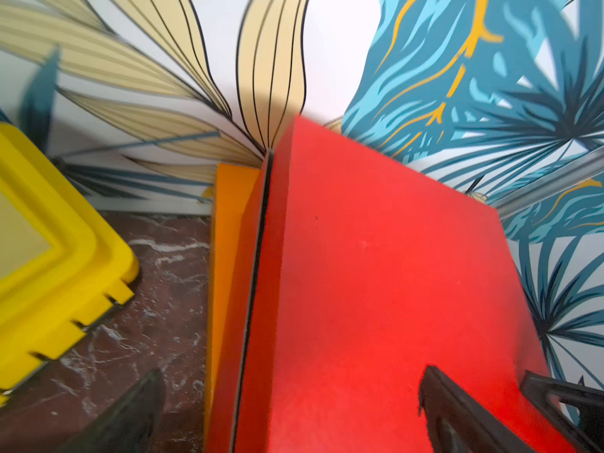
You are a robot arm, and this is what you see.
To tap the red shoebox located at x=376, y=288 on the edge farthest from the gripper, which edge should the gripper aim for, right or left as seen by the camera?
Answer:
Right
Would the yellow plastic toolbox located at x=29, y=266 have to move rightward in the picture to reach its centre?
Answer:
Yes
